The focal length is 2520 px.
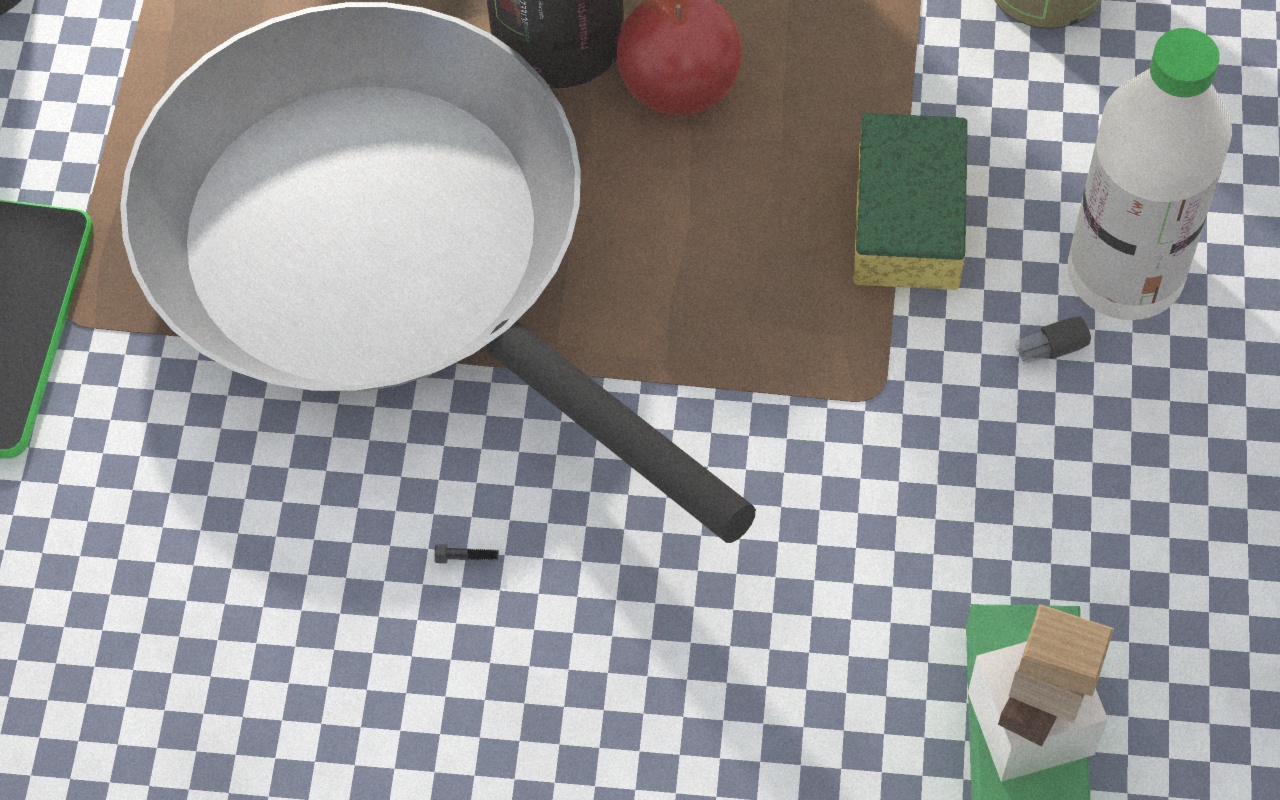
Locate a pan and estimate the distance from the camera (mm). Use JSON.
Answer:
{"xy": [375, 218], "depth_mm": 1350}

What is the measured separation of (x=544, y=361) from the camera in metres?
1.253

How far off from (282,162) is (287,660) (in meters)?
0.290

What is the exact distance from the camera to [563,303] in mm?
1327

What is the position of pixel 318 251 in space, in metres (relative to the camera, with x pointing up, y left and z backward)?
(0.079, 0.171, -1.341)

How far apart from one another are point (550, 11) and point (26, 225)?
0.304 metres

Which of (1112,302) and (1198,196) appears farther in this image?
(1112,302)

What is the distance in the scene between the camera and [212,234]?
1348 mm

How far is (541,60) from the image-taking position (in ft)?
4.472

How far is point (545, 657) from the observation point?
1.234m

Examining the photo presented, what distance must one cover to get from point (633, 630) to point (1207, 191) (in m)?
0.352

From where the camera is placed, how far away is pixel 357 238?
4.410 ft

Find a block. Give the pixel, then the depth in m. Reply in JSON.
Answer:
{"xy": [1065, 650], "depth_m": 1.077}

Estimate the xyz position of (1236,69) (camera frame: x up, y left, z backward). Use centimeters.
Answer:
(18.2, -32.8, -138.6)

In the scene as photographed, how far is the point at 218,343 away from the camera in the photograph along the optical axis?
4.247ft

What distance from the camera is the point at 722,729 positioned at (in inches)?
47.78

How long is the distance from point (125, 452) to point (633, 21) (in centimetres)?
35.1

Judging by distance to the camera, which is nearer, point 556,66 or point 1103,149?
point 1103,149
